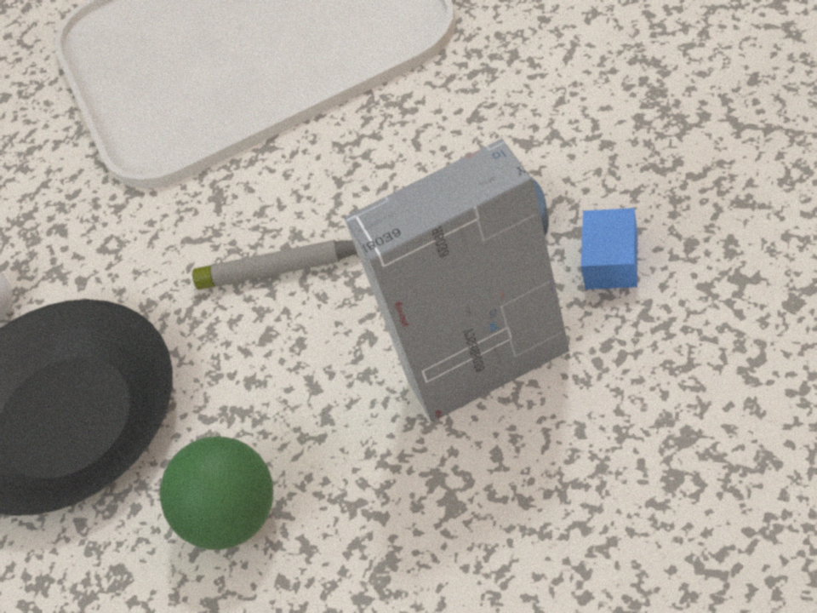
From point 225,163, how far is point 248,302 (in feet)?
0.439

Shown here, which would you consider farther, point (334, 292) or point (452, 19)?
point (452, 19)

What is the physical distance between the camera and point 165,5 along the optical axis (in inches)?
45.62

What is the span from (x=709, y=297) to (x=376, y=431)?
0.732 feet

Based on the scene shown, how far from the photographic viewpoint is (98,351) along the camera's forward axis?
95.8 centimetres

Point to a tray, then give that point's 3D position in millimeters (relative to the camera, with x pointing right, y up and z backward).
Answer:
[229, 71], at (-138, 180, -1096)

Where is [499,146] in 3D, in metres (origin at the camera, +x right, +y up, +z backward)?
(0.049, 0.087, -0.772)

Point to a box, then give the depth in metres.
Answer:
(463,277), 0.789 metres

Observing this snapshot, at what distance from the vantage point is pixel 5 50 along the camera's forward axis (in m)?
1.173

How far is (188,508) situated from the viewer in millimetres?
810

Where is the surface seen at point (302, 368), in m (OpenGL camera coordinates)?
(-0.069, -0.040, -0.922)

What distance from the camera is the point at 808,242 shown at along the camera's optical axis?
89.6 centimetres

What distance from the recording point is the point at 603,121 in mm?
991

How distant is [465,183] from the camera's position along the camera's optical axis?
29.99 inches

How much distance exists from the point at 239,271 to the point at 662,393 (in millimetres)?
298

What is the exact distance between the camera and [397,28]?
108.5cm

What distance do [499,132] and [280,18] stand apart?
22.6 cm

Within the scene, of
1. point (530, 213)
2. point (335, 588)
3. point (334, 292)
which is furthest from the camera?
point (334, 292)

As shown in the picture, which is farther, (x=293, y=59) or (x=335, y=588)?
(x=293, y=59)
